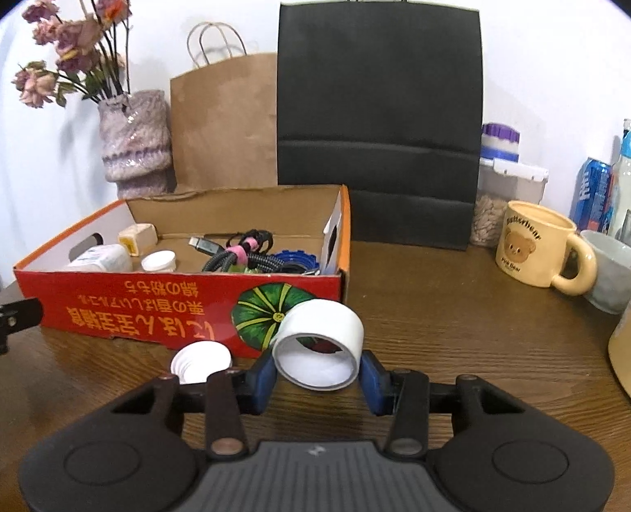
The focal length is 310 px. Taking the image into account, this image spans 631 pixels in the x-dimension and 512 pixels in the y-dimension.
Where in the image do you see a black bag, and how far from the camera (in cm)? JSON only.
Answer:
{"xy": [379, 113], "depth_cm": 33.1}

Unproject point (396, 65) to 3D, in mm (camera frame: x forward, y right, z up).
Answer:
(302, 93, 229)

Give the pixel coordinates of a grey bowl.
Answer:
(612, 272)

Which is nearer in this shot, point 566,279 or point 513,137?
point 566,279

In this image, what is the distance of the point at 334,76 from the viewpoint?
325 mm

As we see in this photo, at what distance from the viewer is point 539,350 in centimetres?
19.5

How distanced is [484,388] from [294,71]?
38.0 cm

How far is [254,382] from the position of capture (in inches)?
3.86

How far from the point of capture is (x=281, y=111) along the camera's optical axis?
1.161ft

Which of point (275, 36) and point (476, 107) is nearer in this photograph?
point (476, 107)

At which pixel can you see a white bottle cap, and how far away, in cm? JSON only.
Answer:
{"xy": [200, 362], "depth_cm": 17.6}

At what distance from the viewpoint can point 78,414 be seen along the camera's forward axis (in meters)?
0.141

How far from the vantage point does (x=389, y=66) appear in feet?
0.999

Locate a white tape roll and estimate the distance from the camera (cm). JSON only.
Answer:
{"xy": [330, 321], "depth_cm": 12.9}

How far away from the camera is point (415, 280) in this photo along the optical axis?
302 millimetres

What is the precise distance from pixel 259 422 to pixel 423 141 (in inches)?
13.15

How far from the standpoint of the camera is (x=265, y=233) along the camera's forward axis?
268mm

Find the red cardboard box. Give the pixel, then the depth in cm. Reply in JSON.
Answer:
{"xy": [153, 313], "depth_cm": 19.0}

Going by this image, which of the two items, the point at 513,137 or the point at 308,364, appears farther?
the point at 513,137

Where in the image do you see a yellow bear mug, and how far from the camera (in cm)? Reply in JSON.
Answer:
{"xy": [534, 244], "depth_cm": 27.1}

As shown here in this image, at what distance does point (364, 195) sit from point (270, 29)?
12.98 inches

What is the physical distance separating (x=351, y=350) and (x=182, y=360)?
120 mm

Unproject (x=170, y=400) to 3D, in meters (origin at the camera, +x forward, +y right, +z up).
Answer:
(0.071, -0.041, -0.039)
